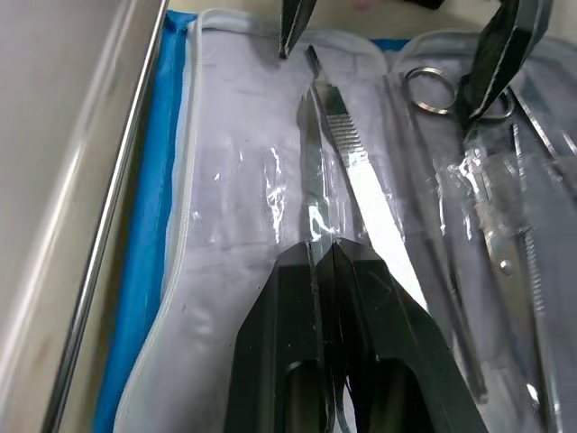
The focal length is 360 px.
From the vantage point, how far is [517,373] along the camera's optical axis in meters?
0.094

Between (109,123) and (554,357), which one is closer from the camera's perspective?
(554,357)

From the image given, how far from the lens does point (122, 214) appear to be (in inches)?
4.25

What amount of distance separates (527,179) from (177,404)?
0.426ft

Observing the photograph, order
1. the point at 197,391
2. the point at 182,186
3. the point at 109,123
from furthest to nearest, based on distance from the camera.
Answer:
the point at 109,123 > the point at 182,186 > the point at 197,391

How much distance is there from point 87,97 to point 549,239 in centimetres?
17.4

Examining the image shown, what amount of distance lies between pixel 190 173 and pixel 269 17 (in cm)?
9.1

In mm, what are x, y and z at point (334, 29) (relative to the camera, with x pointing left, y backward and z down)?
(-20, -153, -81)

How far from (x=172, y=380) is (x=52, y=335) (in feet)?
0.143

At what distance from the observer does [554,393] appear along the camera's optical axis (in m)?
0.093

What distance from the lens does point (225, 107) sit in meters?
0.125

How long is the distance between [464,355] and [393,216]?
0.044 metres

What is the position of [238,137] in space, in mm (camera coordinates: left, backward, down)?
(17, -119, -26)

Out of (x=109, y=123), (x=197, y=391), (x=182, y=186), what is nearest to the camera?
(x=197, y=391)

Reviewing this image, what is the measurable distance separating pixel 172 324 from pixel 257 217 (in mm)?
37

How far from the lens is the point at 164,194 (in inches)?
4.12

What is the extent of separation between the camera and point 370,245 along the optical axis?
4.18 inches

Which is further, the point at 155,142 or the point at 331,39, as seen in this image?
the point at 331,39

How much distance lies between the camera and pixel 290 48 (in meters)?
0.136

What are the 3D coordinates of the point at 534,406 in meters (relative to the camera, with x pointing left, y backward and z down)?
(-0.063, -0.091, 0.050)

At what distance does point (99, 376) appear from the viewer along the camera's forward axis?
87 millimetres

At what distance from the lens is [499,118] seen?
13.6cm

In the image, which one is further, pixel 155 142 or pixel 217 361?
pixel 155 142
